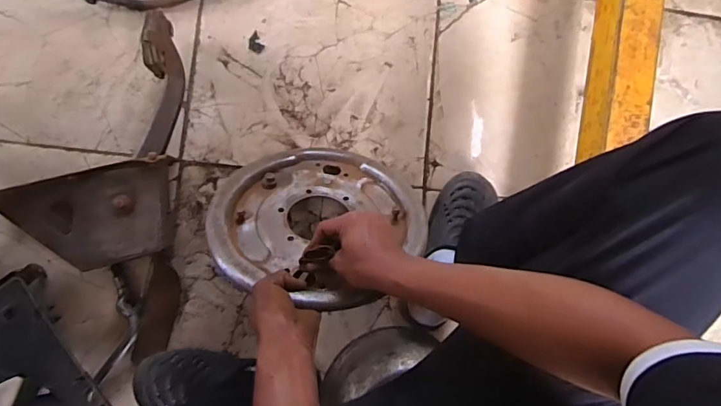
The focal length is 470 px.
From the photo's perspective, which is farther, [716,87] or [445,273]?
[716,87]

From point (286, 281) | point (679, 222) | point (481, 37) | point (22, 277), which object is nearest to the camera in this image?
point (679, 222)

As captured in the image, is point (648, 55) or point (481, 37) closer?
point (648, 55)

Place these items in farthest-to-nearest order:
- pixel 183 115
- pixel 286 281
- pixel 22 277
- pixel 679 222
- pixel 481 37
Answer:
pixel 481 37
pixel 183 115
pixel 22 277
pixel 286 281
pixel 679 222

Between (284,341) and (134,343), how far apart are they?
31.9 cm

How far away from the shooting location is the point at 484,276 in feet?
1.43

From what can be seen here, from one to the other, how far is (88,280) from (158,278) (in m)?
0.09

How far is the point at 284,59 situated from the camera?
77.0 centimetres

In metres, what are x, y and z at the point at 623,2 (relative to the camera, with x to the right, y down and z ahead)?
(0.390, -0.298, 0.697)

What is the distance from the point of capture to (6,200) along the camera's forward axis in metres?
0.59

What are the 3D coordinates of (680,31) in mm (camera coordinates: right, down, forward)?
(600, -322, 879)

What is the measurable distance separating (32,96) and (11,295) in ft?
0.95

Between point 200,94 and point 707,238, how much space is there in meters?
0.68

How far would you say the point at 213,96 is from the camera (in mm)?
747

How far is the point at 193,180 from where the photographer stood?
733 mm

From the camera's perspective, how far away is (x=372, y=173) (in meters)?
0.72

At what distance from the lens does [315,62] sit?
780mm

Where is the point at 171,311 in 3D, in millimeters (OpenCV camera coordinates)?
(-285, 163, 707)

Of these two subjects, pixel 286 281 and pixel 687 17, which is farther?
pixel 687 17

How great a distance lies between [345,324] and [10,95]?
60.5 cm

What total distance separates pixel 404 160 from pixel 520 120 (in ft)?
0.73

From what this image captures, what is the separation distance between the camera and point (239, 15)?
761 mm

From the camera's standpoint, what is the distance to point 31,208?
2.027 feet
